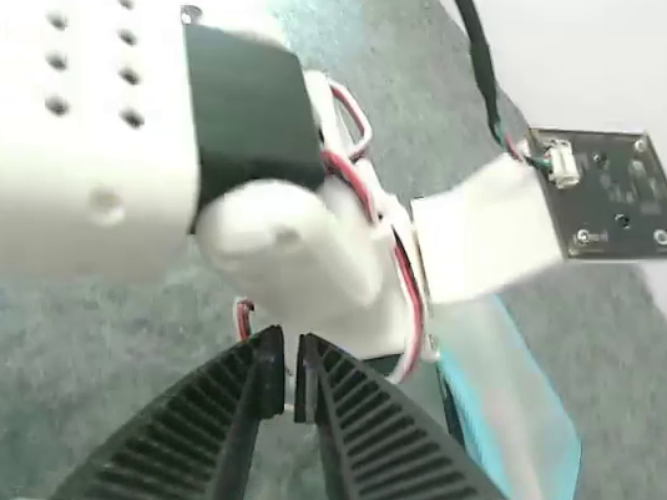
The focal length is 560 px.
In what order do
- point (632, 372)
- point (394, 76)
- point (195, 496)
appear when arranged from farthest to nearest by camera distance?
point (394, 76) > point (632, 372) > point (195, 496)

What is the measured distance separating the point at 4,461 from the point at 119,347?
7.2 cm

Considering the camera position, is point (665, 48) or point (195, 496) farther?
point (665, 48)

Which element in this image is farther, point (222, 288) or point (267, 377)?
point (222, 288)

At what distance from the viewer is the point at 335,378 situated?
11.9 cm

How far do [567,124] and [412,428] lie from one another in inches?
20.56

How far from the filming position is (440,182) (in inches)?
17.98

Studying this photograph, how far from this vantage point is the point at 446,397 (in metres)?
0.371

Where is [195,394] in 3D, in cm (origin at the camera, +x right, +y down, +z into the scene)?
(-2.5, 2.7, 10.4)

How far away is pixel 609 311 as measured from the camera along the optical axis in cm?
44.1

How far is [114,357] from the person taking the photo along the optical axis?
0.298 meters

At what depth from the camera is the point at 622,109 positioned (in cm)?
51.2

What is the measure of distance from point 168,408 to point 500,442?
1.023ft

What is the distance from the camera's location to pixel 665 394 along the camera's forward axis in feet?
1.374

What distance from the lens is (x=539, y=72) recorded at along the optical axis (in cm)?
56.5

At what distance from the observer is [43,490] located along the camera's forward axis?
25.9 centimetres

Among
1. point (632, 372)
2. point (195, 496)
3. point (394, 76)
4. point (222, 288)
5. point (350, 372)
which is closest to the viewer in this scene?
point (195, 496)

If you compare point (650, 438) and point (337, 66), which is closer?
point (650, 438)

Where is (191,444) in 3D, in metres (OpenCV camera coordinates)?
(-0.023, 0.032, 0.092)

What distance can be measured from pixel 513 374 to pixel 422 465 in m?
0.322

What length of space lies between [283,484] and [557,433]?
18.7 cm

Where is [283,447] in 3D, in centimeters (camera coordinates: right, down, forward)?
(-2.7, 10.6, 30.6)

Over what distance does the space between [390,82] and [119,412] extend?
1.165 ft
